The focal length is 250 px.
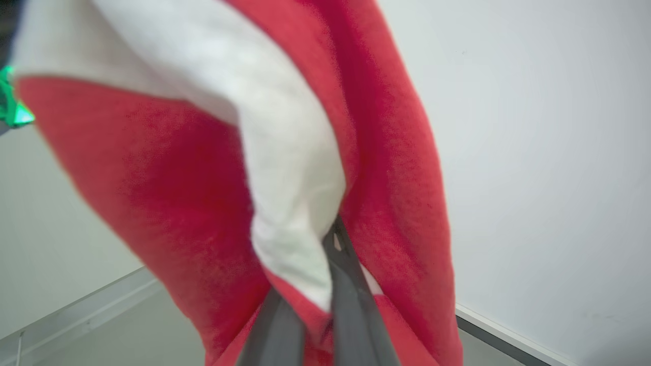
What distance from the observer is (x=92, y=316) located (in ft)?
1.913

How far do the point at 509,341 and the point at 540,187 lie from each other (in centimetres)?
37.0

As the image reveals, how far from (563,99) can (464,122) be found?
0.138 metres

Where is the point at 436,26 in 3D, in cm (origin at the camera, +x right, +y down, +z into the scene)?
(19.4, -30.4, 41.1)

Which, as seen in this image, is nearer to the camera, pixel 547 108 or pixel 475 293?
pixel 547 108

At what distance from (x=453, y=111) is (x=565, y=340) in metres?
0.503

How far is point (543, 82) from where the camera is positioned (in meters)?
0.341

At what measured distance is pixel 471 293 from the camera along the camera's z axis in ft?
1.884

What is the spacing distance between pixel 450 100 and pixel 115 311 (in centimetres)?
91.1

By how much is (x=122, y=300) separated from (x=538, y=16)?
1015 mm

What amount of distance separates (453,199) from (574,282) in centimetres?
24.7

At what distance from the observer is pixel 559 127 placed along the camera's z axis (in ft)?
1.146

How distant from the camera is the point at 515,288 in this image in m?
0.493

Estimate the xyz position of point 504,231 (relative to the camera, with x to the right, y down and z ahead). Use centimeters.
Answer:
(35.0, 5.4, 46.7)

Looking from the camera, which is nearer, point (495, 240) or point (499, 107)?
point (499, 107)

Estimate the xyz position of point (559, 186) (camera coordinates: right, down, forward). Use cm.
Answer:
(37.6, -2.7, 37.6)

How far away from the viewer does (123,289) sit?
2.047 ft

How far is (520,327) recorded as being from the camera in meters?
0.517

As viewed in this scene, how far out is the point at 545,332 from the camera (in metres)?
0.481

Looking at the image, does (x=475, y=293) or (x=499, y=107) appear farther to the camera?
(x=475, y=293)

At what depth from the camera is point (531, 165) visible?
39.4 centimetres

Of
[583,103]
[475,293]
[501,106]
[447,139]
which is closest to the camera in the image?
[583,103]

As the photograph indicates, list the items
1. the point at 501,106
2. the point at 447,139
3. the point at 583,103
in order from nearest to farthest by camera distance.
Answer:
the point at 583,103 < the point at 501,106 < the point at 447,139
